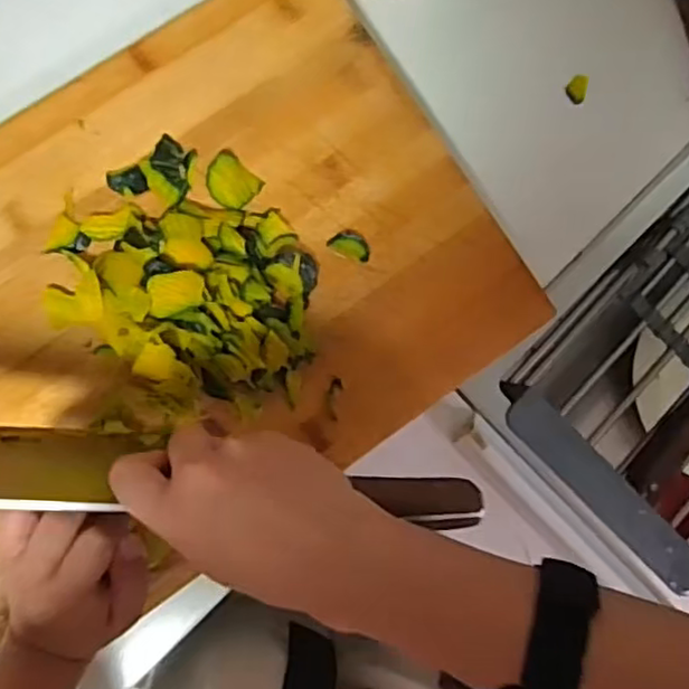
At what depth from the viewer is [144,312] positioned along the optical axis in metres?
0.44

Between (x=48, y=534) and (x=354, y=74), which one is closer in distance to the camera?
(x=48, y=534)

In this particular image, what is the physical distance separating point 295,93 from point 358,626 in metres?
0.33

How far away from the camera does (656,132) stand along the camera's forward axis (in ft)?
1.65

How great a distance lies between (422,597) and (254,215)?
264 millimetres

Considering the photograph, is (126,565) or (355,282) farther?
(355,282)

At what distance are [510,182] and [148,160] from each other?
26.7 centimetres

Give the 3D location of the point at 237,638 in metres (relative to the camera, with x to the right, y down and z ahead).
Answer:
(-0.076, 0.209, 0.533)

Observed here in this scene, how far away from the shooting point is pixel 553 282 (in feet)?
1.67

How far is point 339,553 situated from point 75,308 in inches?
9.64

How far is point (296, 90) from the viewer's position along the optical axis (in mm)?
465

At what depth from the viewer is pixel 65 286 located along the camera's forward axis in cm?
45.7

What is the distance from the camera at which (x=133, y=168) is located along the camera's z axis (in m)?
0.46

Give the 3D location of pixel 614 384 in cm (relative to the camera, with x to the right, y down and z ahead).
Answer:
(26.1, 3.7, 69.0)

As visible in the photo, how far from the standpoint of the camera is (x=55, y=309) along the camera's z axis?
456mm

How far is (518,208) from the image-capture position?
53.5 cm

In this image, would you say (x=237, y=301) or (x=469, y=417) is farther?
(x=469, y=417)

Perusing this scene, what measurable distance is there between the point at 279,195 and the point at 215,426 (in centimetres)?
15.6

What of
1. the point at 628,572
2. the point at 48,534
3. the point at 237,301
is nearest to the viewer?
the point at 48,534

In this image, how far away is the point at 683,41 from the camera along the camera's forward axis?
0.49m

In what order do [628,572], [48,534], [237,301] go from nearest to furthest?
[48,534] < [237,301] < [628,572]

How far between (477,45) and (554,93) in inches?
2.71

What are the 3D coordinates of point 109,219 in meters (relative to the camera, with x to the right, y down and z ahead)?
(-0.150, -0.080, 0.457)
